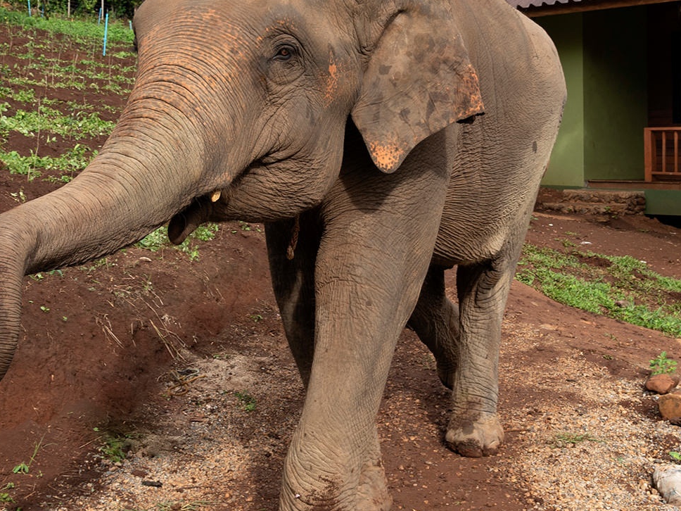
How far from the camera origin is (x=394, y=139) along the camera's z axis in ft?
10.6

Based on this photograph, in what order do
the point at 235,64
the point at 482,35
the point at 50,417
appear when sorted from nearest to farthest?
the point at 235,64 < the point at 482,35 < the point at 50,417

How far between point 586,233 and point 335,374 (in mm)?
11367

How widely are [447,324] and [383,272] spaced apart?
2.12 meters

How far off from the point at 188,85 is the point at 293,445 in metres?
1.45

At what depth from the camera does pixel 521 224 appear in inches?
214

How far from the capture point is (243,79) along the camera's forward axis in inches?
111

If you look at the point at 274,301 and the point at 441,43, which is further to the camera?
the point at 274,301

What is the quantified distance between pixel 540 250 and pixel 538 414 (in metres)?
7.01

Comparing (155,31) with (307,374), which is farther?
(307,374)

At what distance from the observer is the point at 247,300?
7924 millimetres

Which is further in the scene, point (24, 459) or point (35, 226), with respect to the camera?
point (24, 459)

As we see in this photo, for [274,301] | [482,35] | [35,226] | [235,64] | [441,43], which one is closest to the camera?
[35,226]

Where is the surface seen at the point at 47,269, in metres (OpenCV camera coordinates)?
(-0.73, 0.04, 2.33)

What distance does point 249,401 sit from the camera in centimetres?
579

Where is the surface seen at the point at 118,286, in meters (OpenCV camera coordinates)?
(-1.55, 0.21, 6.55)

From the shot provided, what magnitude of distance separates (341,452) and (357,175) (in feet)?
3.34

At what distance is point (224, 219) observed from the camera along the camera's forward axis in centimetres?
302

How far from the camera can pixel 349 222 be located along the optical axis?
3526 millimetres

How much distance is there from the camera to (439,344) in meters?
5.59

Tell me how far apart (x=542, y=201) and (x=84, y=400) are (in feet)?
40.0

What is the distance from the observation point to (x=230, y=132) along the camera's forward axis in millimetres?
2792

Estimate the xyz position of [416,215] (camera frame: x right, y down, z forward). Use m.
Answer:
(0.29, -0.16, 3.65)
